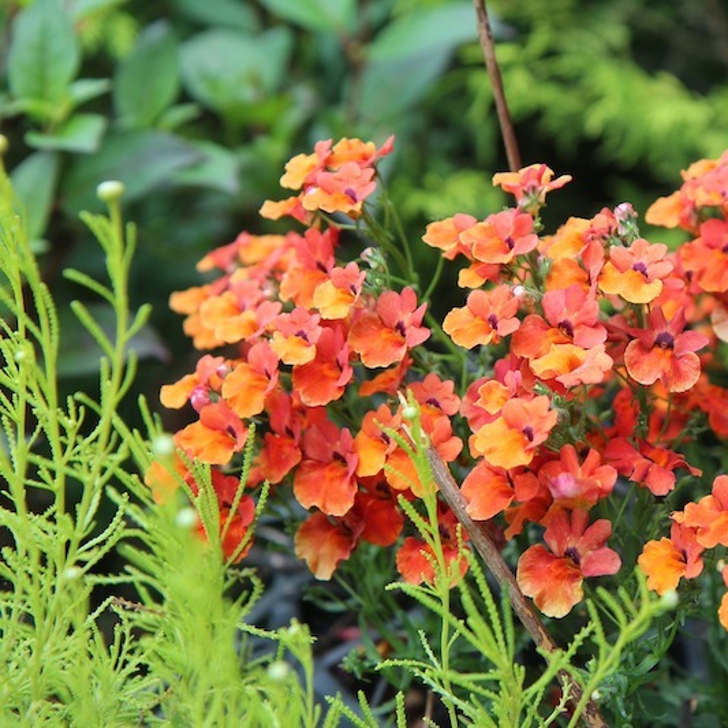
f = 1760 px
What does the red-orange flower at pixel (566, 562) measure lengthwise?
approx. 2.3 cm
